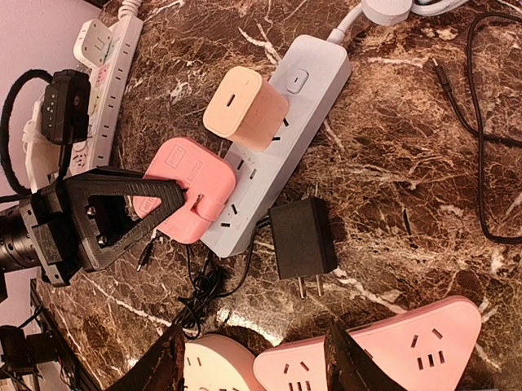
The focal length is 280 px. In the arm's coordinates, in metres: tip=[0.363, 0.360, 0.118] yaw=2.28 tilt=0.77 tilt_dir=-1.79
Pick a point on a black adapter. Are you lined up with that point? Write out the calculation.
Black adapter: at (302, 232)
Going straight down, the gripper lands at: (329, 288)
Offset right in the picture ≈ -0.011 m
Offset up in the picture ≈ 0.040 m
Picture right, in the arm's axes = (cos(yaw), sin(yaw)) = (cos(2.28), sin(2.28)) = (-0.651, 0.759)
Picture up, in the arm's axes = (-sin(yaw), cos(yaw)) = (-0.759, -0.651)
Move = offset right × picture right + offset up × picture up = -0.011 × (-0.651, 0.759) + 0.040 × (-0.759, -0.651) = (-0.023, -0.034) m
Goal = tip + move = (0.363, 0.360) + (-0.023, -0.034) = (0.340, 0.326) m
Length of the move = √((-0.023)² + (-0.034)²) = 0.041 m
Lined up (within 0.02 m)? 0.041 ≥ 0.02, so no
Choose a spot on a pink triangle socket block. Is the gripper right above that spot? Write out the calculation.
Pink triangle socket block: at (422, 346)
Going straight down, the gripper lands at: (329, 288)
Offset right in the picture ≈ 0.065 m
Offset up in the picture ≈ -0.027 m
Picture right, in the arm's axes = (cos(yaw), sin(yaw)) = (cos(2.28), sin(2.28)) = (-0.651, 0.759)
Picture up, in the arm's axes = (-sin(yaw), cos(yaw)) = (-0.759, -0.651)
Move = offset right × picture right + offset up × picture up = 0.065 × (-0.651, 0.759) + (-0.027) × (-0.759, -0.651) = (-0.022, 0.067) m
Goal = tip + move = (0.363, 0.360) + (-0.022, 0.067) = (0.341, 0.427) m
Length of the move = √((-0.022)² + 0.067²) = 0.071 m
Lined up (within 0.02 m)? 0.071 ≥ 0.02, so no
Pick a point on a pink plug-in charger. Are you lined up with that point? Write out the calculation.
Pink plug-in charger: at (182, 160)
Going straight down, the gripper lands at: (329, 288)
Offset right in the picture ≈ -0.076 m
Offset up in the picture ≈ 0.086 m
Picture right, in the arm's axes = (cos(yaw), sin(yaw)) = (cos(2.28), sin(2.28)) = (-0.651, 0.759)
Picture up, in the arm's axes = (-sin(yaw), cos(yaw)) = (-0.759, -0.651)
Move = offset right × picture right + offset up × picture up = -0.076 × (-0.651, 0.759) + 0.086 × (-0.759, -0.651) = (-0.016, -0.114) m
Goal = tip + move = (0.363, 0.360) + (-0.016, -0.114) = (0.347, 0.246) m
Length of the move = √((-0.016)² + (-0.114)²) = 0.115 m
Lined up (within 0.02 m)? 0.115 ≥ 0.02, so no
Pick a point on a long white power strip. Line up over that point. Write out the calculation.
Long white power strip: at (312, 73)
Going straight down, the gripper lands at: (329, 288)
Offset right in the picture ≈ 0.005 m (measured parallel to the ground, though from here the point appears left of the landing spot)
Offset up in the picture ≈ 0.145 m
Picture right, in the arm's axes = (cos(yaw), sin(yaw)) = (cos(2.28), sin(2.28)) = (-0.651, 0.759)
Picture up, in the arm's axes = (-sin(yaw), cos(yaw)) = (-0.759, -0.651)
Move = offset right × picture right + offset up × picture up = 0.005 × (-0.651, 0.759) + 0.145 × (-0.759, -0.651) = (-0.113, -0.091) m
Goal = tip + move = (0.363, 0.360) + (-0.113, -0.091) = (0.250, 0.269) m
Length of the move = √((-0.113)² + (-0.091)²) = 0.145 m
Lined up before moving (within 0.02 m)? 0.145 ≥ 0.02, so no
